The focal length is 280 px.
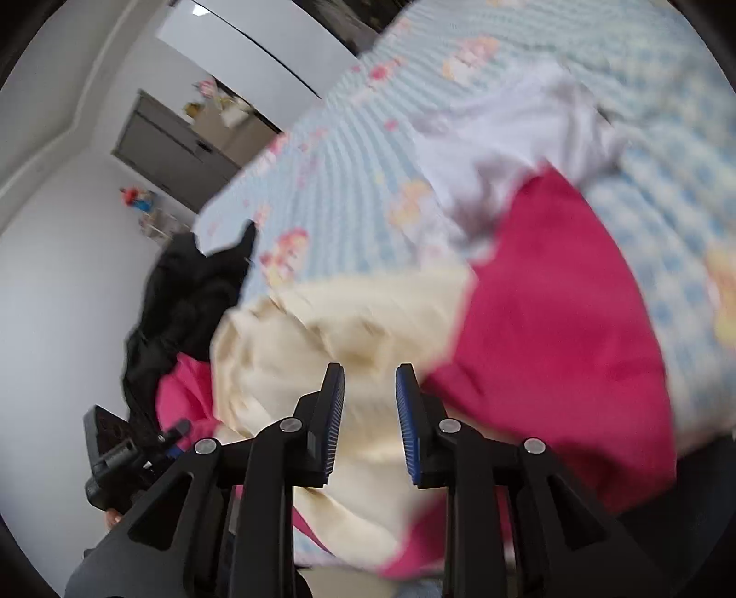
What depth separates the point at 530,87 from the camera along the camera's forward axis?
0.158 m

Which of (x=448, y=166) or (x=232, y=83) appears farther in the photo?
(x=232, y=83)

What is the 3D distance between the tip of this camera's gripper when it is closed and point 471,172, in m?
0.174

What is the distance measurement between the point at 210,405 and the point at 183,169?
2694 millimetres

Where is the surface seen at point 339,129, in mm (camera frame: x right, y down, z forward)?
(-68, -441, 623)

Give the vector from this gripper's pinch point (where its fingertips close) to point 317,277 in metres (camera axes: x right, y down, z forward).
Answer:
(-0.067, -0.070, 0.251)

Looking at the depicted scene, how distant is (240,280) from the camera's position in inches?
21.37

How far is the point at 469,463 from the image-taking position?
6.2 cm

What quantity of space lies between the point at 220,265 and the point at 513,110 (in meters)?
0.582

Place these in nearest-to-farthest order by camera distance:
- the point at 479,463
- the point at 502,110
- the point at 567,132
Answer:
the point at 479,463, the point at 567,132, the point at 502,110

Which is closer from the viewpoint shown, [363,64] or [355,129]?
[355,129]

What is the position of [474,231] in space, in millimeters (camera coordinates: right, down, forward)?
(87, -57, 212)

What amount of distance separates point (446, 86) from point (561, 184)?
14.64 inches

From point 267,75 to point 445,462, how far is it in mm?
2111

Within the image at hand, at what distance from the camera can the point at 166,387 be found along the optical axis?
0.397 m

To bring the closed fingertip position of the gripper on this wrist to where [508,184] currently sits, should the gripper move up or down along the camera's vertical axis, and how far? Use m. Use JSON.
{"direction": "up", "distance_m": 0.125}

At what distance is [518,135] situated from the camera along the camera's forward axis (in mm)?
171

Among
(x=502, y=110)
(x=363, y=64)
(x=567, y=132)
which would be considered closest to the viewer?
(x=567, y=132)

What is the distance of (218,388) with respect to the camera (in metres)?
0.349

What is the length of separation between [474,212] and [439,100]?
1.045ft

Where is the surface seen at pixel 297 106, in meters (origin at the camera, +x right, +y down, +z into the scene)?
(-0.464, -1.334, 1.549)

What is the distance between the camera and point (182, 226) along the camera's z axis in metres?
2.374

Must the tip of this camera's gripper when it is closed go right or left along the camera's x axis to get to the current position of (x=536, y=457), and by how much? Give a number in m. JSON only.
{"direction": "right", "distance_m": 0.048}

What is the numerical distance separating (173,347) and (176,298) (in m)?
0.103

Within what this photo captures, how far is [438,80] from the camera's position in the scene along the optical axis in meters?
0.395

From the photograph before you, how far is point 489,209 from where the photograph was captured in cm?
19.5

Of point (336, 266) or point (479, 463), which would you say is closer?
point (479, 463)
